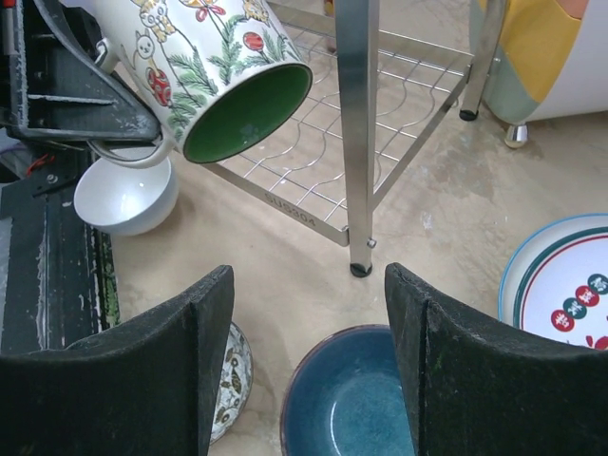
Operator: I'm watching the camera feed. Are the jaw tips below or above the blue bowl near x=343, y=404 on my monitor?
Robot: above
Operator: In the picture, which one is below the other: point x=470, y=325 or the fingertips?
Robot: point x=470, y=325
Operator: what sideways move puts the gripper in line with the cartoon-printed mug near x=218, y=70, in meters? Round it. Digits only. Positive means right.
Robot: -0.05
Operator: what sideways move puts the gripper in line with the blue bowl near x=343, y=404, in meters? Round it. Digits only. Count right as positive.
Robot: +0.03
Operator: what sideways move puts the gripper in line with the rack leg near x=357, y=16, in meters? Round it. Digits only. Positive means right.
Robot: +0.02
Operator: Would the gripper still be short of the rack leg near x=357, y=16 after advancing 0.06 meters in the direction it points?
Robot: yes
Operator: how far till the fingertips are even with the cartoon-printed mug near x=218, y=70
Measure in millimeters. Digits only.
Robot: 114
